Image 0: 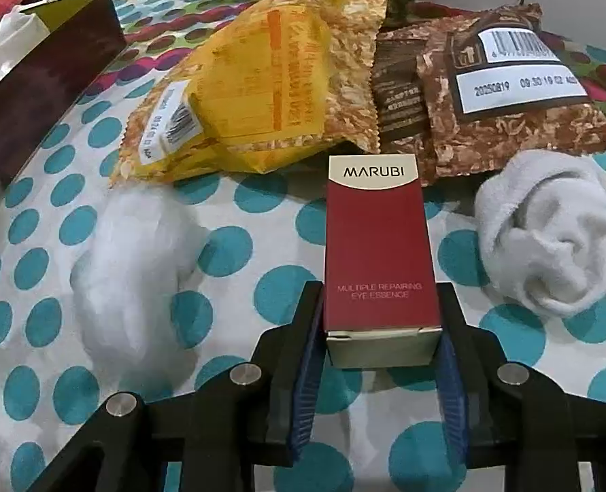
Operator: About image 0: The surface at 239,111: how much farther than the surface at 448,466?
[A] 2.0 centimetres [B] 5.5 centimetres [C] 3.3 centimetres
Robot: B
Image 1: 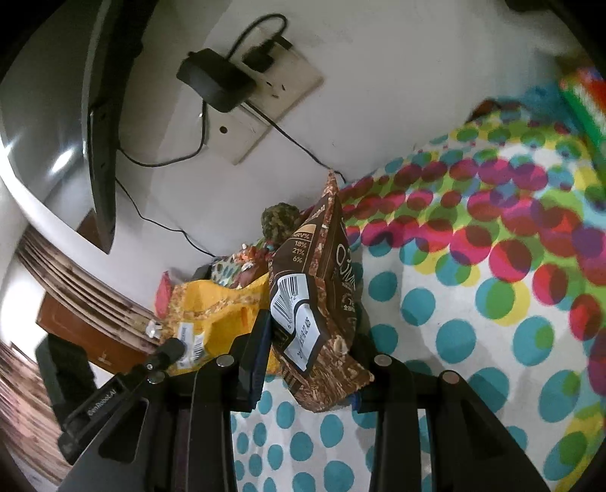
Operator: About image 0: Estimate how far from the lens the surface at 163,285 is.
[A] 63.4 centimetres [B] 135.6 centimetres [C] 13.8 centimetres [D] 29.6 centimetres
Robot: C
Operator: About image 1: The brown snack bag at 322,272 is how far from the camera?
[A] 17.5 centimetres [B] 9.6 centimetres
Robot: B
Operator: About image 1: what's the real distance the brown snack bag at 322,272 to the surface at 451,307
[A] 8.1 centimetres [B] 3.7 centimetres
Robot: A
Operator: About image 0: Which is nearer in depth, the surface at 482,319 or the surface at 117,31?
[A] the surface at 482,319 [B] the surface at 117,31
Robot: A
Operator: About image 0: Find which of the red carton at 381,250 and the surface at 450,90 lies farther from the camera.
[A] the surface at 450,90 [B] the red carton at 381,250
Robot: A
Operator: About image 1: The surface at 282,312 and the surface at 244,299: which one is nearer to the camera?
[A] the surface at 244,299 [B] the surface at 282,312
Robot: B
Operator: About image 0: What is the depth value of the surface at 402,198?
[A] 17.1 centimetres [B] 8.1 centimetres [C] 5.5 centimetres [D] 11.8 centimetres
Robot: D
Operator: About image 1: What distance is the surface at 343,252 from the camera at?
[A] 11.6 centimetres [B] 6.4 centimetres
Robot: A
